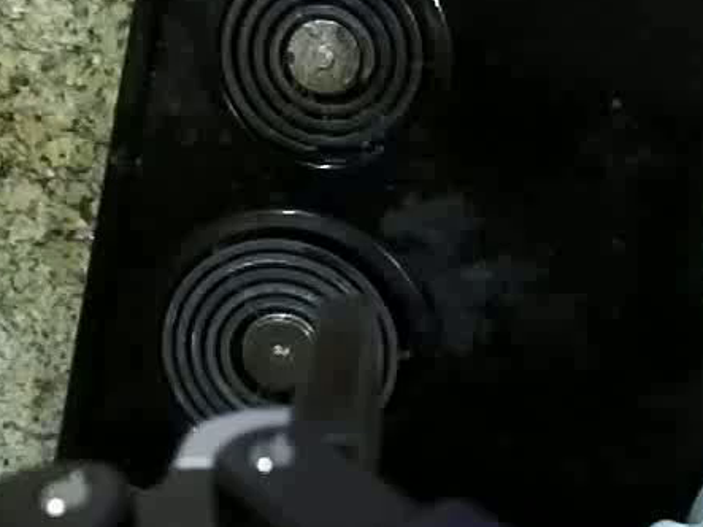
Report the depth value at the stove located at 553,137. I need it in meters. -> 0.816 meters
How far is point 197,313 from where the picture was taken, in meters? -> 0.898 meters
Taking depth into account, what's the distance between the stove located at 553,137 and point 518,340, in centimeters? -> 15.8 centimeters
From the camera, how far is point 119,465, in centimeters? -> 97.1 centimeters
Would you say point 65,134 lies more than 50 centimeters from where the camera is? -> Yes
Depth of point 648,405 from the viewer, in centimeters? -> 86.4 centimeters
